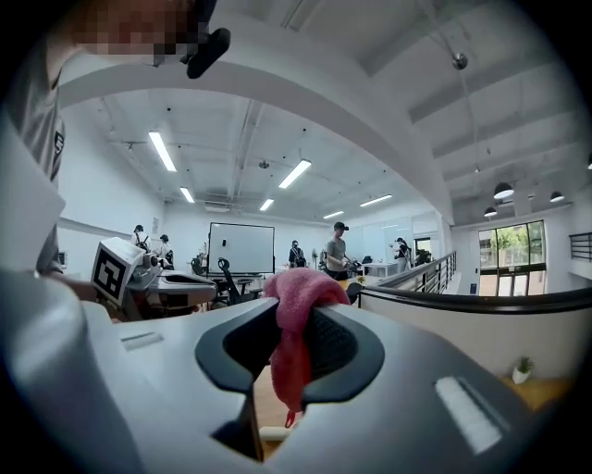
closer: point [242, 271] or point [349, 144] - point [242, 271]
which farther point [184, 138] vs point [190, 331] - point [184, 138]
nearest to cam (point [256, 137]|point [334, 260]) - point [334, 260]
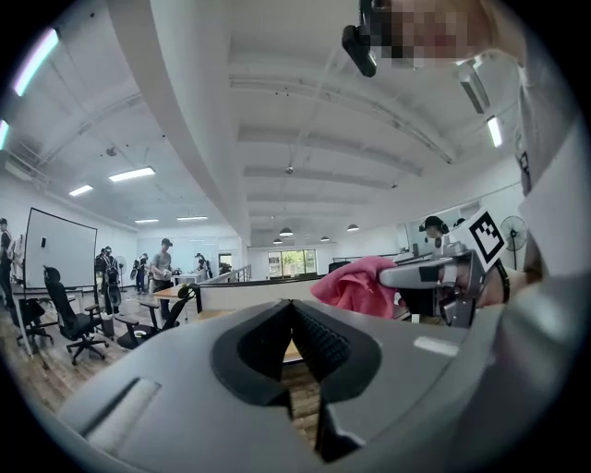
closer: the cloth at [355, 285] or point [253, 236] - the cloth at [355, 285]
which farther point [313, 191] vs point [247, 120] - point [313, 191]
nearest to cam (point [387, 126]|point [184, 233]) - point [387, 126]
